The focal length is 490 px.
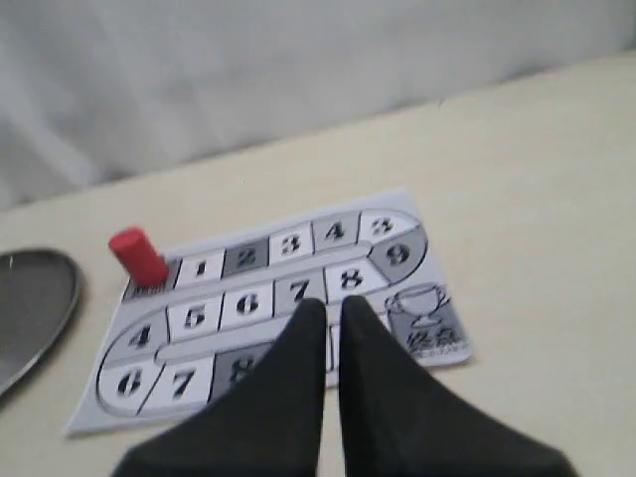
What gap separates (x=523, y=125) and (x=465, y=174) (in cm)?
11.0

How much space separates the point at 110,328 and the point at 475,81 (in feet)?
1.72

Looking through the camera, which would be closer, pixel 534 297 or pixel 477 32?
pixel 534 297

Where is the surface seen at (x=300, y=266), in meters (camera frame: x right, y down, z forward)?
(-0.015, 0.043, 0.440)

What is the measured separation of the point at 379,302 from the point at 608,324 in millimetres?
152

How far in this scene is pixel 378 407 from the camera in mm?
69

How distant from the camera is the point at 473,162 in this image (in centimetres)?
50.9

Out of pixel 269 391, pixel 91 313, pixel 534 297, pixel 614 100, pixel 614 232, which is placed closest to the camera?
pixel 269 391

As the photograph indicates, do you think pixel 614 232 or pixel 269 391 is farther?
pixel 614 232

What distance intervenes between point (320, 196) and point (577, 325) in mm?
281

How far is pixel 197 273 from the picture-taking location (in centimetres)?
47.1

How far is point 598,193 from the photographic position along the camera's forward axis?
0.42 metres

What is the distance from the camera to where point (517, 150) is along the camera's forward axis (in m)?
0.51

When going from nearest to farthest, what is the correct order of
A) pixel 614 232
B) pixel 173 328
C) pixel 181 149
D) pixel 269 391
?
1. pixel 269 391
2. pixel 614 232
3. pixel 173 328
4. pixel 181 149

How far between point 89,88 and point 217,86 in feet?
0.52

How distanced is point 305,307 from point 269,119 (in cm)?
57.2

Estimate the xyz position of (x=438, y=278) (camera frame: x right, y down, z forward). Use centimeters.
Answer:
(9.5, 4.7, 38.4)

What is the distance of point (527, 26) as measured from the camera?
2.010 feet

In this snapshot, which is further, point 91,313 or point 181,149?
point 181,149

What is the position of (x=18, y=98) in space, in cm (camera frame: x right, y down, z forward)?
(-37.8, -15.2, 62.5)

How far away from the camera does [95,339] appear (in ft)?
1.42

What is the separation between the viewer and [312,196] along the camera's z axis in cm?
53.3

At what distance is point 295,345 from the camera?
0.09 m
